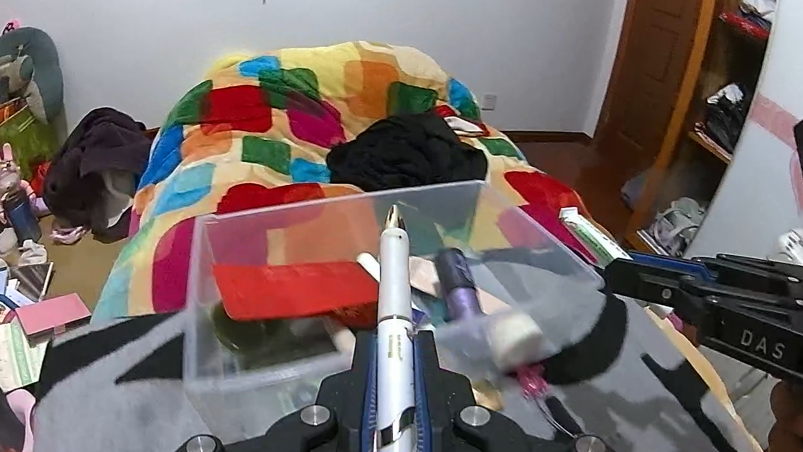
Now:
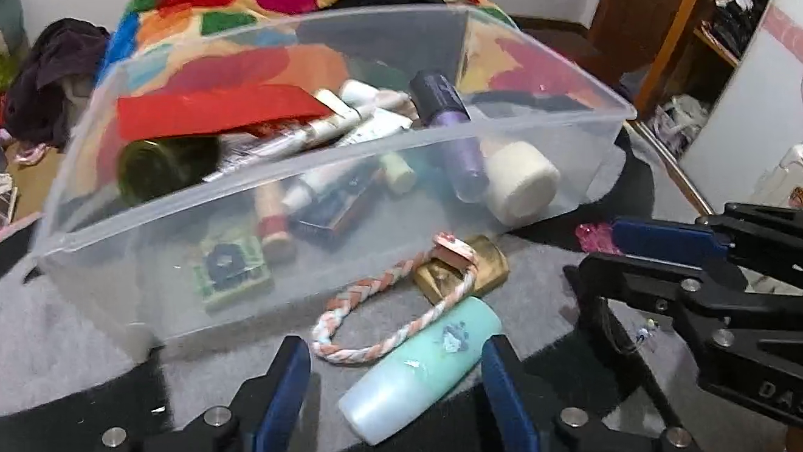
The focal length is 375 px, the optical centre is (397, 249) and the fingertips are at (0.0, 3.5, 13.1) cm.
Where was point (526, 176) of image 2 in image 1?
[517, 339]
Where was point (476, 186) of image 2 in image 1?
[480, 348]
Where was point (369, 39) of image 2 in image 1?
[398, 203]
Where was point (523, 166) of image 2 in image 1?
[514, 334]
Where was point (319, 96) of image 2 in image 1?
[362, 261]
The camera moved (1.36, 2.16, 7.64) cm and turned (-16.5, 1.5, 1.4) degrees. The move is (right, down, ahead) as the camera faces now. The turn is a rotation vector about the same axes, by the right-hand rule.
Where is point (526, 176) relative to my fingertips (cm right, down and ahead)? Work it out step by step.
Same point in image 1: (517, 339)
Lens distortion: too large to triangulate
Depth ≈ 15.7 cm
Right of the camera ≈ 5.7 cm
Down from the camera ≈ -3.2 cm
Offset = (right, down, depth) − fingertips = (5.7, -3.2, 15.7) − (0.0, 3.5, 13.1) = (5.7, -6.7, 2.6) cm
Would closing now pinch that exact spot? no
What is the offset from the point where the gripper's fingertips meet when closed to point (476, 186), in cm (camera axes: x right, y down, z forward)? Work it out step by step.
Same point in image 1: (480, 348)
Lens distortion: too large to triangulate
Depth ≈ 14.6 cm
Right of the camera = (x − centre x) × depth / focal length = (476 − 397) × 14.6 / 375 = 3.1 cm
Down from the camera = (y − centre y) × depth / focal length = (186 − 249) × 14.6 / 375 = -2.5 cm
Offset = (right, down, depth) − fingertips = (3.1, -2.5, 14.6) − (0.0, 3.5, 13.1) = (3.1, -6.0, 1.5) cm
Would closing now pinch that exact spot? no
